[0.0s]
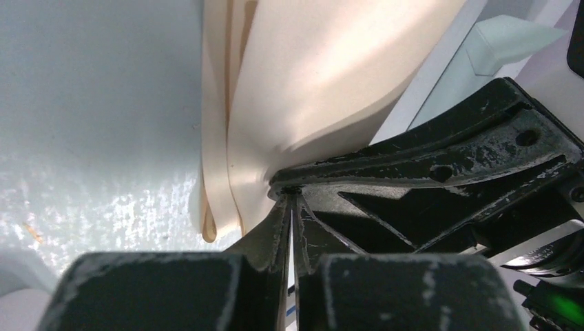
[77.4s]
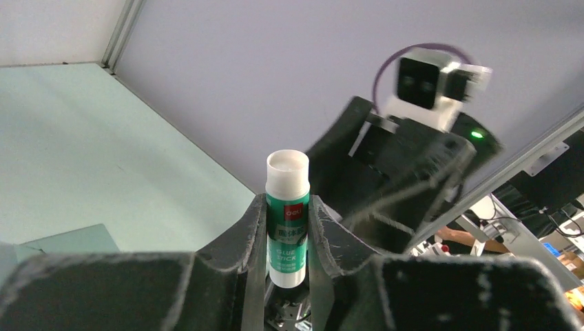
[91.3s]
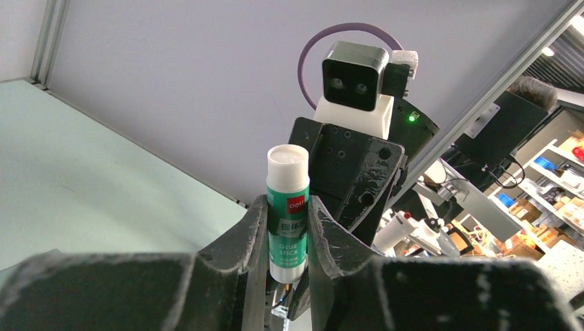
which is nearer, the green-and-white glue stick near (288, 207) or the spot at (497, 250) the green-and-white glue stick near (288, 207)
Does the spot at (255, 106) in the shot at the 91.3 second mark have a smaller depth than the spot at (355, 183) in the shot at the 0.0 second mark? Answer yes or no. no
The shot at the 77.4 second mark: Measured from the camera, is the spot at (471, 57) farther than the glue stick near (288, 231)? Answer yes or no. yes
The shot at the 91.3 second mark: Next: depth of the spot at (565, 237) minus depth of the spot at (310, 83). 248.7 cm
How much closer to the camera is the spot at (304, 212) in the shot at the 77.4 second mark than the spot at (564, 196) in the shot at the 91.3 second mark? 330.4 cm
